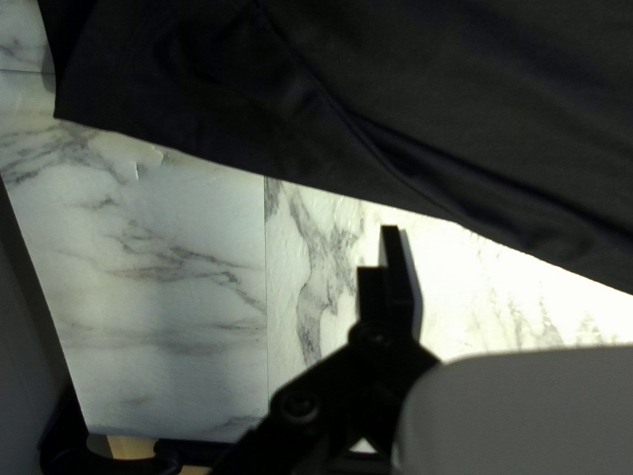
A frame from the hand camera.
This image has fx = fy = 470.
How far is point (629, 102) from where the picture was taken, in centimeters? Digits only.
22.9
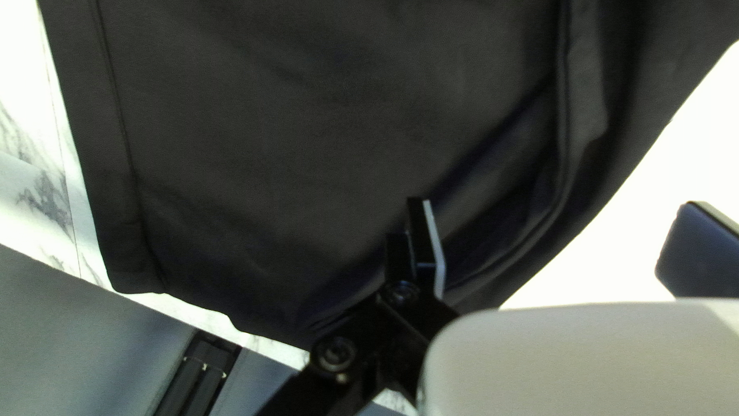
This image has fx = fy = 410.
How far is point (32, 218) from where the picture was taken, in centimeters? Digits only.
36.9
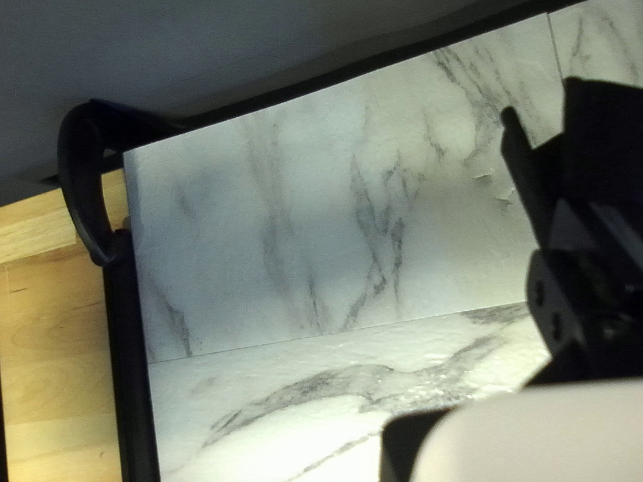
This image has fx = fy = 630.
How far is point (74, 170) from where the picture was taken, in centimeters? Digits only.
44.4
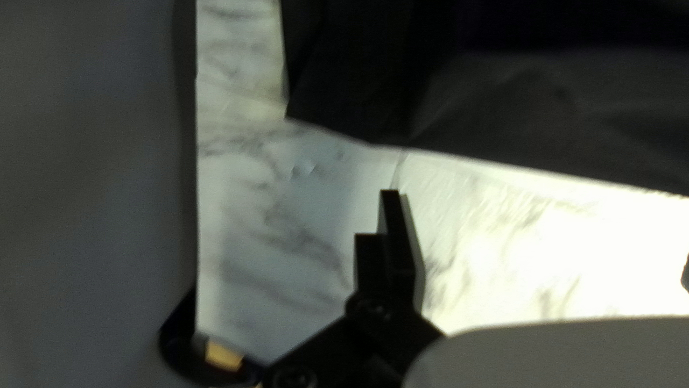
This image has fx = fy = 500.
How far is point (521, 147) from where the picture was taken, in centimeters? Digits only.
29.0
